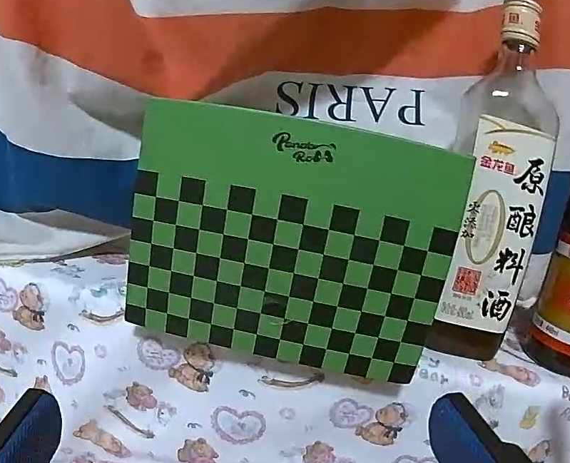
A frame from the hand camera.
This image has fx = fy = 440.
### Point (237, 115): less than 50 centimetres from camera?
yes

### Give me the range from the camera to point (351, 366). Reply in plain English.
Close to 23.6 centimetres.

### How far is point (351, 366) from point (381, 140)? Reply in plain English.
Somewhere around 12.3 centimetres.

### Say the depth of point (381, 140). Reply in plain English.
Around 20.9 centimetres.

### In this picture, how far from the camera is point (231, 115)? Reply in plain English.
It's 21.3 centimetres away.

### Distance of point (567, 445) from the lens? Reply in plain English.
25.6 centimetres, roughly.

